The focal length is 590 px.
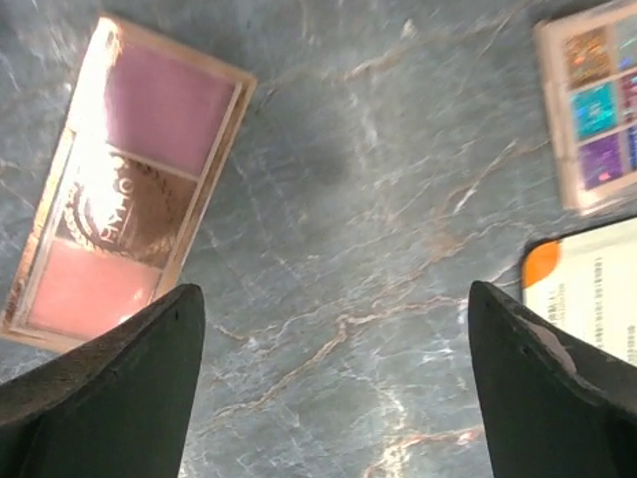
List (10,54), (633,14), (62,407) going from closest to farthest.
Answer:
(62,407)
(10,54)
(633,14)

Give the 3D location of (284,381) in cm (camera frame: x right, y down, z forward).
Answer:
(-1.3, 5.4, 22.6)

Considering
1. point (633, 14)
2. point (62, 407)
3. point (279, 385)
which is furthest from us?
point (279, 385)

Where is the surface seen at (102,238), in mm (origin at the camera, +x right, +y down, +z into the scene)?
(-68, 0, 190)

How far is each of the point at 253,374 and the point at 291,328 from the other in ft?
0.075

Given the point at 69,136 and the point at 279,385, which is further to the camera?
the point at 279,385

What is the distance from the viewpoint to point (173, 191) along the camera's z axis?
187mm

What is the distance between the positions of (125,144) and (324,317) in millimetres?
92

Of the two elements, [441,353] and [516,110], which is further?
[441,353]

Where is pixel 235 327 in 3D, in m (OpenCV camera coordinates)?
(-0.029, 0.032, 0.214)

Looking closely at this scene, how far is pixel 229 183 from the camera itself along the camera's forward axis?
7.66 inches

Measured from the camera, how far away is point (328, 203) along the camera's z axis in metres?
0.204

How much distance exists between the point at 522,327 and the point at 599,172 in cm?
13.0

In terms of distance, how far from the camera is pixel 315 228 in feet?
0.675

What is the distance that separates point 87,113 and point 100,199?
0.088ft

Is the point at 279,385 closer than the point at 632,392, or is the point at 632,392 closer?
the point at 632,392

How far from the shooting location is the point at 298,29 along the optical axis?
0.181 m

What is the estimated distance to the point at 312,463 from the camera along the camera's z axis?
0.799 feet

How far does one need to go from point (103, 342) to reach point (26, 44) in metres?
0.106

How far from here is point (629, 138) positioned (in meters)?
0.209

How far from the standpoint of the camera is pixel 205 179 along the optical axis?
0.185 meters

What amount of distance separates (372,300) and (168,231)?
0.256ft

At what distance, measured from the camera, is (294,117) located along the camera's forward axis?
0.190 m
